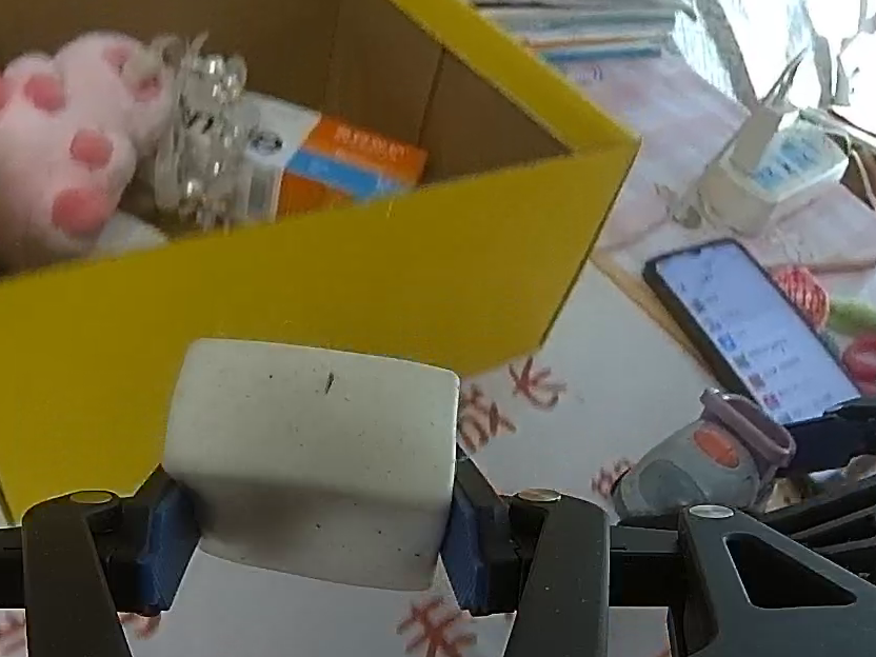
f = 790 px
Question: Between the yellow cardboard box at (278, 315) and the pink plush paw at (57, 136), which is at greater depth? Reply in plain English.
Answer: Between the yellow cardboard box at (278, 315) and the pink plush paw at (57, 136), the more distant from the lens is the pink plush paw.

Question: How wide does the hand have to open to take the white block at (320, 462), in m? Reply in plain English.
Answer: The white block at (320, 462) has a width of 0.046 m.

